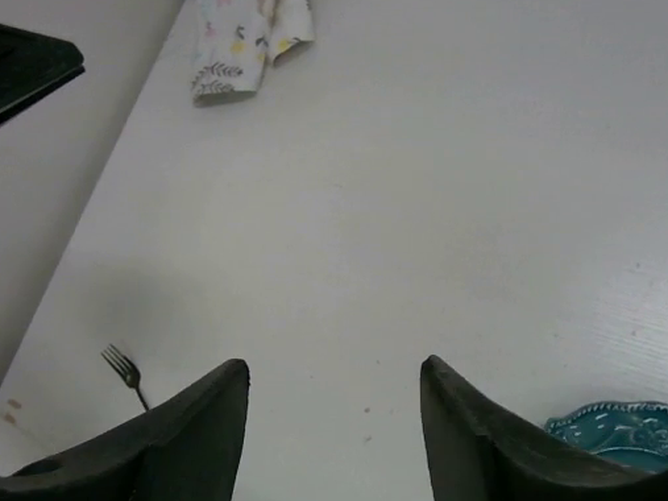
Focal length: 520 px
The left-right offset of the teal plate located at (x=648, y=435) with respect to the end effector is 9.1 inches right.
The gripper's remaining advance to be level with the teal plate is 3.5 inches.
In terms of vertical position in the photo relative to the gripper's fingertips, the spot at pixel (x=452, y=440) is further down.
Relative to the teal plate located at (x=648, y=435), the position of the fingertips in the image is higher.
